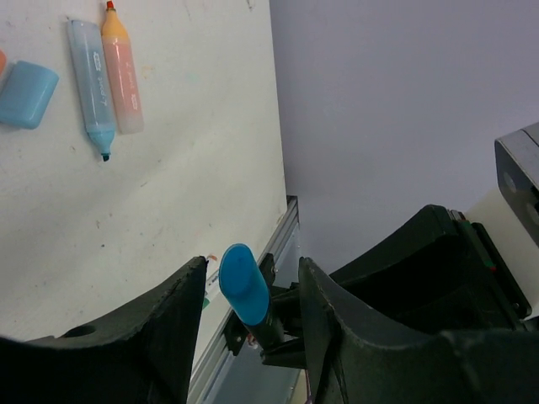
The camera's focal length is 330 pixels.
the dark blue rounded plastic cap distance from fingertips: 1.5 centimetres
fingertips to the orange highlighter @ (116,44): 22.4 centimetres
